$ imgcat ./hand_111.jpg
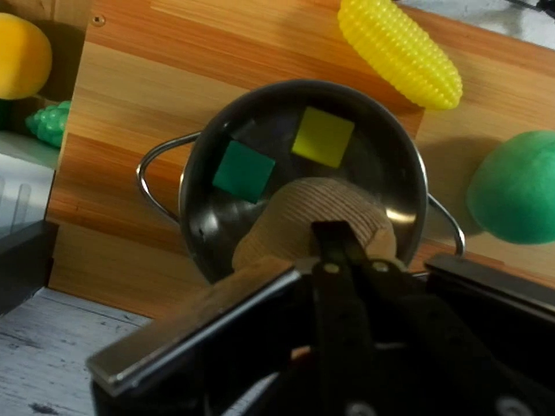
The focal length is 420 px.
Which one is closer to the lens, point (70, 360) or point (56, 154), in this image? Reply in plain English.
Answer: Of point (70, 360) and point (56, 154), the lower depth value goes to point (70, 360).
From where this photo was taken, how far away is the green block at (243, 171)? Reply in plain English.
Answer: The camera sees the green block at (243, 171) at a depth of 9.0 inches.
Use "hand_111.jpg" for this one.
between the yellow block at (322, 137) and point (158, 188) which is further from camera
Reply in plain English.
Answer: Between the yellow block at (322, 137) and point (158, 188), the one lying at greater depth is point (158, 188).
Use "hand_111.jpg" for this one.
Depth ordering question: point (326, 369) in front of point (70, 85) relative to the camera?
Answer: yes
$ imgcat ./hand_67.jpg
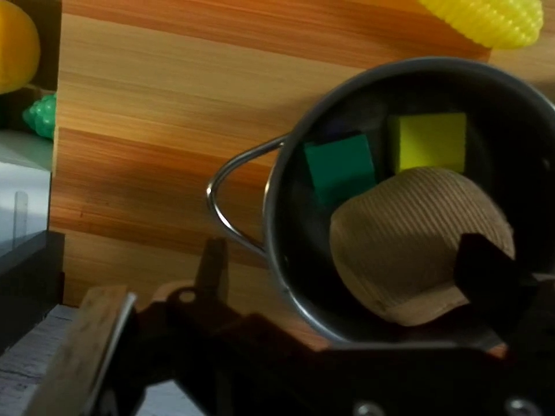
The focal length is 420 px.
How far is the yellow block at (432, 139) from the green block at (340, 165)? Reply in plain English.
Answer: From the yellow block at (432, 139) to the green block at (340, 165) it is 1.7 inches.
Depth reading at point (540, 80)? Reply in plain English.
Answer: Looking through the camera, point (540, 80) is about 9.0 inches away.
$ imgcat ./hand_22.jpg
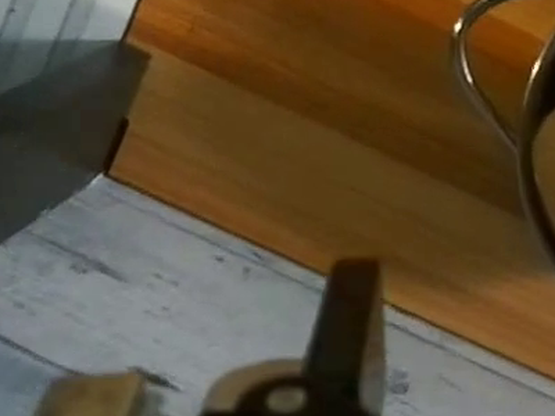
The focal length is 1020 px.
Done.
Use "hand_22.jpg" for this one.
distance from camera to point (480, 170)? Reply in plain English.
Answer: Relative to the camera, point (480, 170) sits at a depth of 14.7 inches.
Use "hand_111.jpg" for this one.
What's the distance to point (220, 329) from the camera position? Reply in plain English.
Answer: Point (220, 329) has a depth from the camera of 3.9 inches.
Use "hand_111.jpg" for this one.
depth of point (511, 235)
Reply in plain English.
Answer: Point (511, 235) lies at roughly 10.2 inches from the camera.
